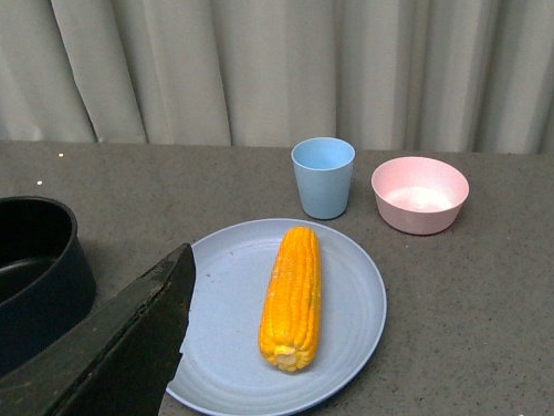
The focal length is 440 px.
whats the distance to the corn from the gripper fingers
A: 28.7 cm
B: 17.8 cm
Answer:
A
